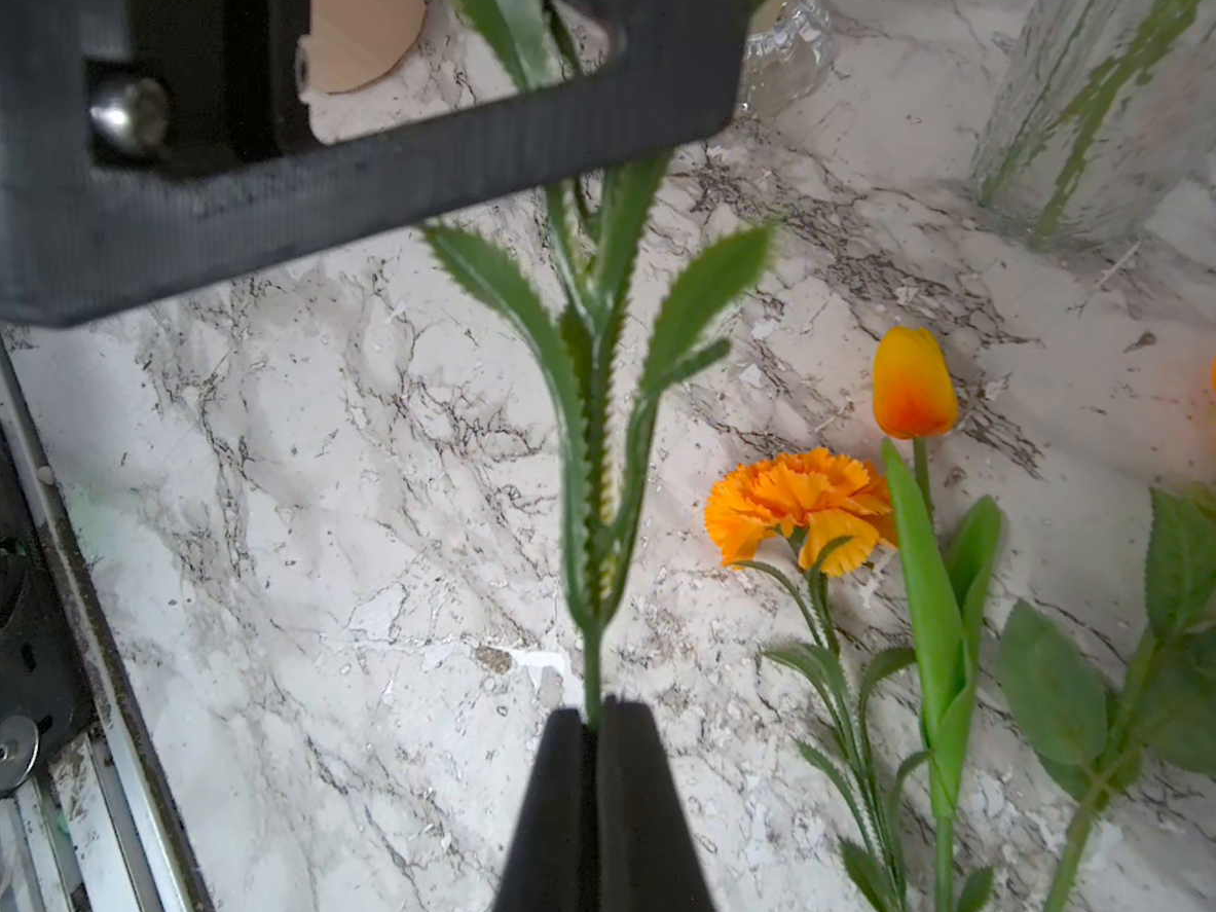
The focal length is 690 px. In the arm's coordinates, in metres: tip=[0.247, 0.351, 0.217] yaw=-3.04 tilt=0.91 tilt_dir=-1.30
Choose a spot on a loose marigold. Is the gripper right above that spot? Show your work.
Loose marigold: pixel (798, 501)
Going straight down, the gripper lands at: (689, 722)
Error right in the image: about 0.048 m
Error up in the image: about 0.072 m
Image right, in the arm's axes = (cos(yaw), sin(yaw)) = (cos(-3.04), sin(-3.04)) = (-0.995, -0.101)
Image up, in the arm's axes = (-sin(yaw), cos(yaw)) = (0.101, -0.995)
Move = error right * image right + error up * image up = 0.048 * (-0.995, -0.101) + 0.072 * (0.101, -0.995) = (-0.040, -0.076) m
Target = tip + move = (0.247, 0.351) + (-0.040, -0.076) = (0.207, 0.275) m
Length of the move = sqrt((-0.040)^2 + (-0.076)^2) = 0.086 m
Lined up (within 0.02 m)? 0.086 >= 0.02, so no
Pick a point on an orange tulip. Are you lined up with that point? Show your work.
Orange tulip: pixel (915, 384)
Going straight down, the gripper lands at: (689, 722)
Error right in the image: about 0.096 m
Error up in the image: about 0.114 m
Image right, in the arm's axes = (cos(yaw), sin(yaw)) = (cos(-3.04), sin(-3.04)) = (-0.995, -0.101)
Image up, in the arm's axes = (-sin(yaw), cos(yaw)) = (0.101, -0.995)
Move = error right * image right + error up * image up = 0.096 * (-0.995, -0.101) + 0.114 * (0.101, -0.995) = (-0.084, -0.123) m
Target = tip + move = (0.247, 0.351) + (-0.084, -0.123) = (0.163, 0.228) m
Length of the move = sqrt((-0.084)^2 + (-0.123)^2) = 0.149 m
Lined up (within 0.02 m)? 0.149 >= 0.02, so no
